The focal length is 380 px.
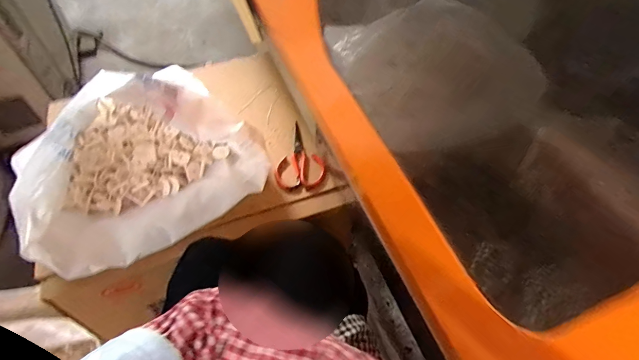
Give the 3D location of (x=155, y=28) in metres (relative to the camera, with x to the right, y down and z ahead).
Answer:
(-0.843, -0.780, 1.968)

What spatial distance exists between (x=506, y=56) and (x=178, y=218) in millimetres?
728

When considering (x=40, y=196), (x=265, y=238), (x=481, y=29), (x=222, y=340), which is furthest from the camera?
(x=481, y=29)

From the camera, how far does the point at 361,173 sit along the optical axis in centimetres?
55.7

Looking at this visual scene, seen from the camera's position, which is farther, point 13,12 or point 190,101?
point 13,12

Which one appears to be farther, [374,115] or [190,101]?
[374,115]

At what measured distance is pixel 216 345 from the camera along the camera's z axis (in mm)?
284

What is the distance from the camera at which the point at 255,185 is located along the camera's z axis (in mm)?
764

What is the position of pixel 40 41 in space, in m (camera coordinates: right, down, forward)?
(-0.760, -0.375, 1.038)

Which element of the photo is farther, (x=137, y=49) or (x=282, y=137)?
(x=137, y=49)

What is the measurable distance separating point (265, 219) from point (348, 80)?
364mm

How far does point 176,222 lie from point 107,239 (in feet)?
0.357

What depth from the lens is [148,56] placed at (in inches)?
74.71

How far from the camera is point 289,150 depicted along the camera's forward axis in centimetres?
84.9

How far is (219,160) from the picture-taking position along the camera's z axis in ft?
2.614

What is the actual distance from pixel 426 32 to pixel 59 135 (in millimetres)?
692

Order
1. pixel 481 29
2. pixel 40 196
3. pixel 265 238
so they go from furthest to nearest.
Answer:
pixel 481 29
pixel 265 238
pixel 40 196

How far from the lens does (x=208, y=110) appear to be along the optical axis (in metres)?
0.681

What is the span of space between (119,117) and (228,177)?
25.4 cm

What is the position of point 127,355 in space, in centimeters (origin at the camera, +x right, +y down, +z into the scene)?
(-13.1, 11.9, 26.1)

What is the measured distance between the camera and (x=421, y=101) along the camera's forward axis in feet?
2.877

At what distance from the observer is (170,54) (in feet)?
6.482

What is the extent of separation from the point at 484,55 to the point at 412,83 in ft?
0.516
